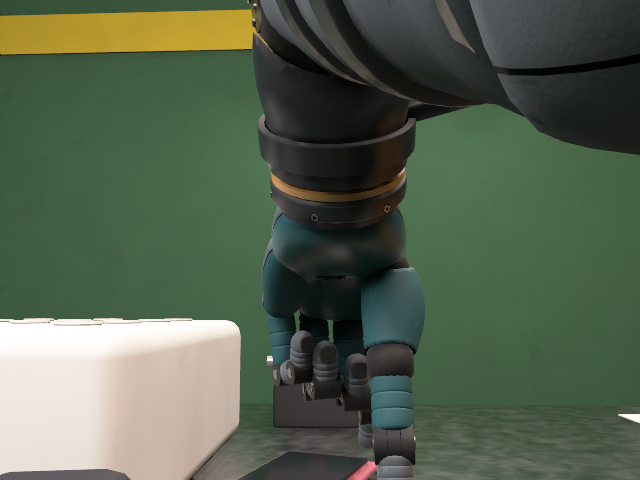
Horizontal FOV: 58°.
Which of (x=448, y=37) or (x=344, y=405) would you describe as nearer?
(x=448, y=37)

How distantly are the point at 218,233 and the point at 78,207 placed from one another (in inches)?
26.72

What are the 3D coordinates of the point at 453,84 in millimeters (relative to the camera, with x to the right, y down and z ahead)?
(19, -22, 81)

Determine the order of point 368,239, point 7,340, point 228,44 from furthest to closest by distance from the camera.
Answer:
1. point 228,44
2. point 7,340
3. point 368,239

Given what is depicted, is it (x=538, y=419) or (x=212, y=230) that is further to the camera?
(x=212, y=230)

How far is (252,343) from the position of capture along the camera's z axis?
2.599m

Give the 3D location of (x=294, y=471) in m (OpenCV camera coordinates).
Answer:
(-0.048, 0.433, 1.084)

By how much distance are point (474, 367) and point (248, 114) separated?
5.081 feet

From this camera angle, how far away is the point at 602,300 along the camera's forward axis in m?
2.550

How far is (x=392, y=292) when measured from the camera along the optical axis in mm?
263

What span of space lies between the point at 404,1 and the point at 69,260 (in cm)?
287.1

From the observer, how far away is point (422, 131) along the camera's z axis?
2.685 meters

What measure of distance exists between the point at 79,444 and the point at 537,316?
2.233m

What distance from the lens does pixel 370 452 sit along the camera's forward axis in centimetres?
133.3

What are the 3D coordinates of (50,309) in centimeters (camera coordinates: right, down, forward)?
(-124.0, 32.0, 266.3)

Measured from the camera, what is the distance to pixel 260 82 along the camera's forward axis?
0.719ft

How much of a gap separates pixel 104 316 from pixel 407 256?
1.408 meters

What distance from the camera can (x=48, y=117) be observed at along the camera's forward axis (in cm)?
278.2

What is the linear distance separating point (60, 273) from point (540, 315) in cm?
218.7

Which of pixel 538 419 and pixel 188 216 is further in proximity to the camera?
pixel 188 216

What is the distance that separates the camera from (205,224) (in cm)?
267.9

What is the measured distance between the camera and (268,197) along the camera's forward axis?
105.53 inches

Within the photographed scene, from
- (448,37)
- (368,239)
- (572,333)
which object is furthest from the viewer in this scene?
(572,333)
